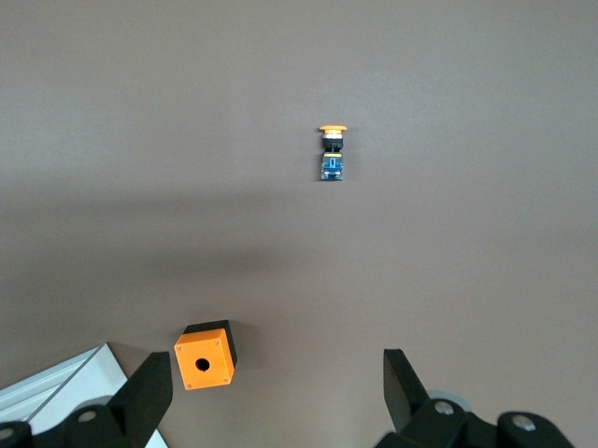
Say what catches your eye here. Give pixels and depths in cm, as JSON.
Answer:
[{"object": "cabinet", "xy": [203, 355], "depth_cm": 53.9}]

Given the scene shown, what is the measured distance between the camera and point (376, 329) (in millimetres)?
597

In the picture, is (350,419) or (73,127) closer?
(73,127)

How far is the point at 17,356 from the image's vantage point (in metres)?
0.608

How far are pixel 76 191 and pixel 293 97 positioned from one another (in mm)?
364

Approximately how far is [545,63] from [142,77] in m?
0.580

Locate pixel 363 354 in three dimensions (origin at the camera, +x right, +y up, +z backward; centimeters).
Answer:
(10.6, -21.7, -60.6)

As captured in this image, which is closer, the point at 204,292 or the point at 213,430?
the point at 204,292

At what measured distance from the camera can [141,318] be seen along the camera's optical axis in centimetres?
59.5

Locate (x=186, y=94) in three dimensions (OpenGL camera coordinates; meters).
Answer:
(-0.167, 0.191, -0.525)

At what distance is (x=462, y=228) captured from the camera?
0.561m

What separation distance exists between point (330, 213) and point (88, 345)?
464 millimetres

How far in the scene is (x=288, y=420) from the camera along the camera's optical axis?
2.078 feet

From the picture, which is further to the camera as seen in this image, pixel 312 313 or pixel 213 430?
pixel 213 430

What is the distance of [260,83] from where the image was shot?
521mm

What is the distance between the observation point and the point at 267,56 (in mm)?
513

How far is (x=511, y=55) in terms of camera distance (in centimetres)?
51.0

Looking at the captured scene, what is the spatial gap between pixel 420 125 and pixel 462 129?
6.3 cm
